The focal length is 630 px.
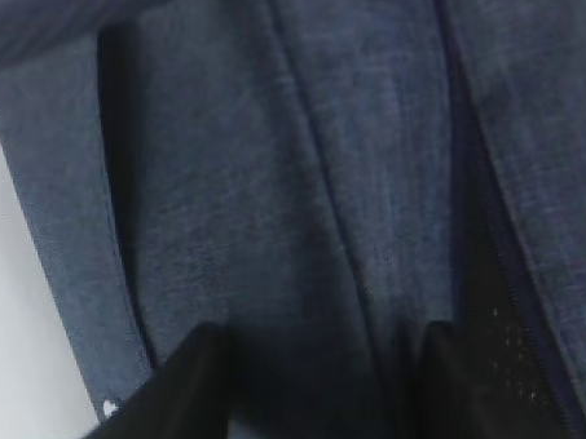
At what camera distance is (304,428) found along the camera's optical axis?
0.102 meters

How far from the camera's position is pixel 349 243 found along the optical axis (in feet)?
0.300

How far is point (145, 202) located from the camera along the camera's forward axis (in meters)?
0.121

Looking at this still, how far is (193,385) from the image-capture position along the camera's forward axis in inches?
3.72

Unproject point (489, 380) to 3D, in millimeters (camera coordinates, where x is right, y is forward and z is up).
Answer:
(29, 94, -24)

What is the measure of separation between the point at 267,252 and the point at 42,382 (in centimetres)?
16.5

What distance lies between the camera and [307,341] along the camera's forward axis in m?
0.098

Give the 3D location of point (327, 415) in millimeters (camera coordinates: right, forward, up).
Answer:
(5, 99, -30)

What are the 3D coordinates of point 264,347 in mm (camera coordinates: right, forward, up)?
(-5, 105, -21)

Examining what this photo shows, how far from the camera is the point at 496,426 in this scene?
0.082 m

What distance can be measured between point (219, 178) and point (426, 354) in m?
0.045

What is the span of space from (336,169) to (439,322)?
0.114 ft

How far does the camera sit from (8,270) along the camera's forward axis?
228 mm

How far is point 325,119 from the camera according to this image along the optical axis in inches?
3.55

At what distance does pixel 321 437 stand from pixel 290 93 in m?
0.053

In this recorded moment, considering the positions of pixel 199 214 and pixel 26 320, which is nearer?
pixel 199 214

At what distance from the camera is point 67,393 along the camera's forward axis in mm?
234

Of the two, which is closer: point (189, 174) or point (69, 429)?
point (189, 174)

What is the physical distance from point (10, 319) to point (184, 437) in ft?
0.539

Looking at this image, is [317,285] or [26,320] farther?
[26,320]
